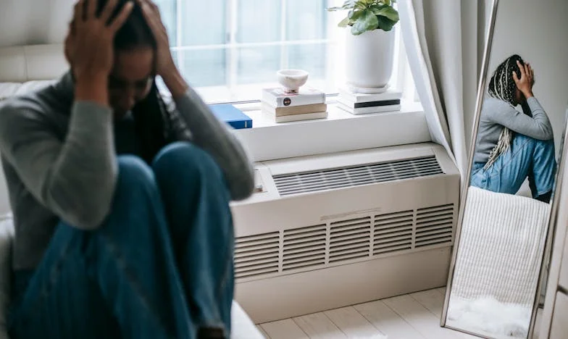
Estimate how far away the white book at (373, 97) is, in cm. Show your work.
Edge pixels: (338, 94), (401, 96)
Actual span: about 22.5 cm
Apparent span = sqrt((401 - 338)^2 + (96 - 94)^2) = 63 px
Focal length: about 760 px
Depth = focal length * actual span / apparent span = 760 * 22.5 / 63 = 271.4 cm
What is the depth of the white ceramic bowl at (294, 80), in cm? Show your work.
Edge pixels: (277, 76), (308, 76)
Actual span: about 10.5 cm
Apparent span = 308 - 277 = 31 px
Depth = focal length * actual span / apparent span = 760 * 10.5 / 31 = 257.4 cm
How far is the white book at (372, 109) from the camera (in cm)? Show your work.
Edge pixels: (337, 106), (400, 109)
Actual span: about 22.8 cm
Apparent span = sqrt((400 - 337)^2 + (109 - 106)^2) = 63 px
Depth = focal length * actual span / apparent span = 760 * 22.8 / 63 = 275.0 cm
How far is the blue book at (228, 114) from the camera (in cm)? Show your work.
Edge pixels: (215, 103), (249, 128)
Actual span: about 13.4 cm
Apparent span = sqrt((249 - 215)^2 + (128 - 103)^2) = 42 px
Depth = focal length * actual span / apparent span = 760 * 13.4 / 42 = 242.5 cm
